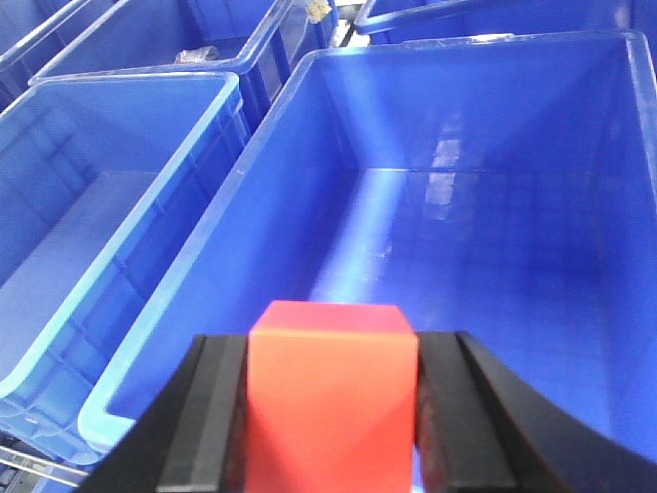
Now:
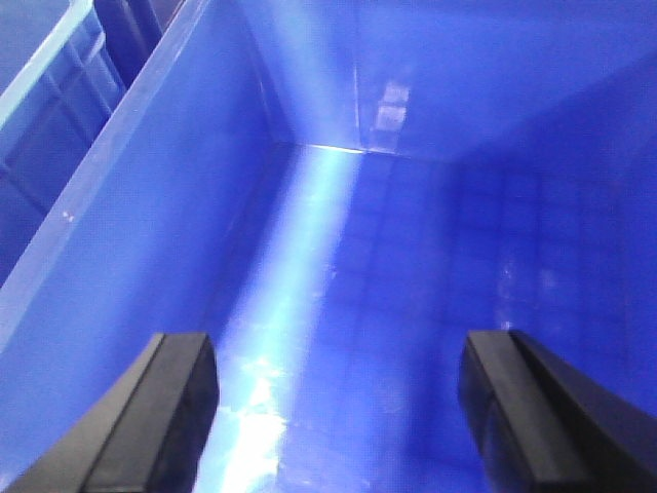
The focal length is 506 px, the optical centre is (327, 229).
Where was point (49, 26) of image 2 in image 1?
[208, 99]
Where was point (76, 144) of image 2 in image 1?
[226, 162]
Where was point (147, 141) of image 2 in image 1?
[274, 145]
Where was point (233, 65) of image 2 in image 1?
[319, 112]
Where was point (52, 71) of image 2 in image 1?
[218, 116]
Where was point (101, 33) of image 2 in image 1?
[240, 99]
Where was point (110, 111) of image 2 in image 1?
[244, 144]
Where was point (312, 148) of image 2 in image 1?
[372, 170]
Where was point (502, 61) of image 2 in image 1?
[491, 92]
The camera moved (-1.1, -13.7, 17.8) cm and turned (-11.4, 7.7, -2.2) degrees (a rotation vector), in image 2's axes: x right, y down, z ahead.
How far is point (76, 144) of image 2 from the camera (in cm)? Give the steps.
Same point in image 1: (226, 162)
Lens distortion: small
Corrected for the turn = (226, 162) rotated by (11.4, -7.7, 2.2) degrees = (151, 45)
Parallax in y = 45 - 144 = -99 px
Pixels from centre = 45 - 229 = -184 px
Depth = (focal length · move down - pixels from centre · move ahead) / parallax = (506 · (-13.7) - (-184) · 17.8) / (-99) = (-6932.2 - (-3275.2)) / (-99) = -3657 / (-99) = 36.9 cm
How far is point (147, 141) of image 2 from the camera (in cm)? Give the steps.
Same point in image 1: (274, 145)
Lens distortion: small
Corrected for the turn = (274, 145) rotated by (11.4, -7.7, 2.2) degrees = (204, 29)
Parallax in y = 29 - 141 = -112 px
Pixels from centre = 29 - 229 = -200 px
Depth = (focal length · move down - pixels from centre · move ahead) / parallax = (506 · (-13.7) - (-200) · 17.8) / (-112) = (-6932.2 - (-3560)) / (-112) = -3372.2 / (-112) = 30.1 cm
